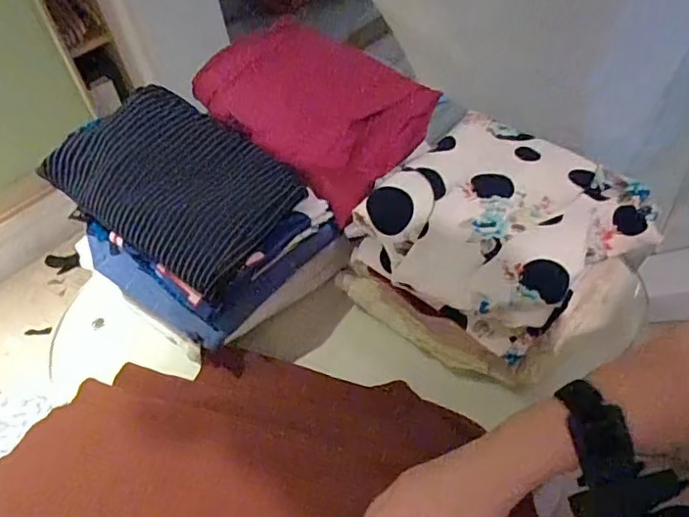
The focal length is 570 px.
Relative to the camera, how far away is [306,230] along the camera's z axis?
59.9 cm

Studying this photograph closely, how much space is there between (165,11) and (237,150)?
959 mm

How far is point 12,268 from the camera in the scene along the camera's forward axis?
141.1cm

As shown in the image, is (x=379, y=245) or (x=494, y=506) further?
(x=379, y=245)

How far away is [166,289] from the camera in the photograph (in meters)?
0.575

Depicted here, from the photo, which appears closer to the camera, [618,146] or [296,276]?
[296,276]

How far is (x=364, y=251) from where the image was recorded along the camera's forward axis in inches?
21.96

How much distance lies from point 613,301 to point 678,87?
507mm

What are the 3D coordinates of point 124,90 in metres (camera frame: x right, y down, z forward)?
(-0.556, -0.425, 1.450)

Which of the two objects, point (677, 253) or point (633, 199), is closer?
point (633, 199)

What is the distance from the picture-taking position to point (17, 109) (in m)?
1.333

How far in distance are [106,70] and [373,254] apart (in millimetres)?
1128

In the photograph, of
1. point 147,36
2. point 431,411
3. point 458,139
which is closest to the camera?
point 431,411

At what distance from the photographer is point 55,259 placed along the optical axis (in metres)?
1.447

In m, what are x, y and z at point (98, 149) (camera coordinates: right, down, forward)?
(-0.241, -0.107, 0.561)

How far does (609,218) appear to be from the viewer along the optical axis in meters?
0.547

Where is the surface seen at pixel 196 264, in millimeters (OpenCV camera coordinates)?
(-142, 6, 548)

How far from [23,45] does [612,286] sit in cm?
129.2

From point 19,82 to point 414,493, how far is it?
1.322 metres

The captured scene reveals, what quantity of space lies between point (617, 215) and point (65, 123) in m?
1.296

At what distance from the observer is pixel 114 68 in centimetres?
139.5

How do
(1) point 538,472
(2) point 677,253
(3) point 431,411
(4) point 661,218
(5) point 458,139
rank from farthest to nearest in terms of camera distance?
(4) point 661,218, (2) point 677,253, (5) point 458,139, (3) point 431,411, (1) point 538,472

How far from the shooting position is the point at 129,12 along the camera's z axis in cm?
132.3
